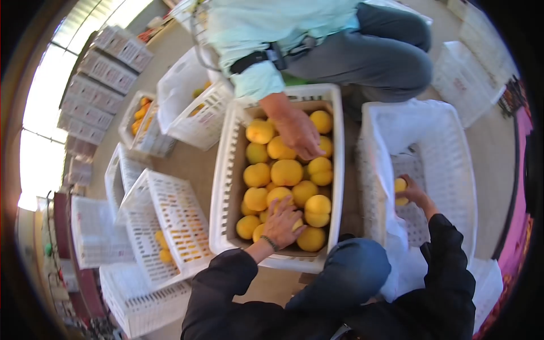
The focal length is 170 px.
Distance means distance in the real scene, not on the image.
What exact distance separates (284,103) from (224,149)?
25.2cm

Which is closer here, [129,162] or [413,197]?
[413,197]

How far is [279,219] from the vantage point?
0.428 m

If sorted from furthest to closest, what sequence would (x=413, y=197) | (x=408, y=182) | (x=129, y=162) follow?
(x=129, y=162) → (x=408, y=182) → (x=413, y=197)

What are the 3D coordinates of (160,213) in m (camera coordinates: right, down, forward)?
(-0.442, 0.151, 0.568)

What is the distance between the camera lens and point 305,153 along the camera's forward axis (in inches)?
14.93

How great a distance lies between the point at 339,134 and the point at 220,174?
1.146 feet

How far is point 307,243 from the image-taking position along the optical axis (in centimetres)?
44.8

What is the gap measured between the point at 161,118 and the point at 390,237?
948 millimetres

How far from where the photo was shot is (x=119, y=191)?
887mm

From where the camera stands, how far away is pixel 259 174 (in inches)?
21.44

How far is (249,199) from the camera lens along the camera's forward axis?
52.3 cm

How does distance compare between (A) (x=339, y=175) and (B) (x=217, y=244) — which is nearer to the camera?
(A) (x=339, y=175)

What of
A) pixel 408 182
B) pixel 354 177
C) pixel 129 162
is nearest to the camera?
pixel 408 182

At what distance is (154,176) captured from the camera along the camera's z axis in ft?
2.224

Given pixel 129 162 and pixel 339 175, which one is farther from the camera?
pixel 129 162

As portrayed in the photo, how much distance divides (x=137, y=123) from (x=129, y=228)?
0.778m

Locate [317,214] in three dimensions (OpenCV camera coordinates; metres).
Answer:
(0.118, 0.103, 0.439)

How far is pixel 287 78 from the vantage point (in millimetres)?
516

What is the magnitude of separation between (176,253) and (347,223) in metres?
0.656

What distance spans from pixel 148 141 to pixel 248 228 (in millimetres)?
836

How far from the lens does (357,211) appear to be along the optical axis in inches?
23.89

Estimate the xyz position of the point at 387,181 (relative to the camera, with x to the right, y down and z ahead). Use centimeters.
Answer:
(26.3, 1.5, 33.5)
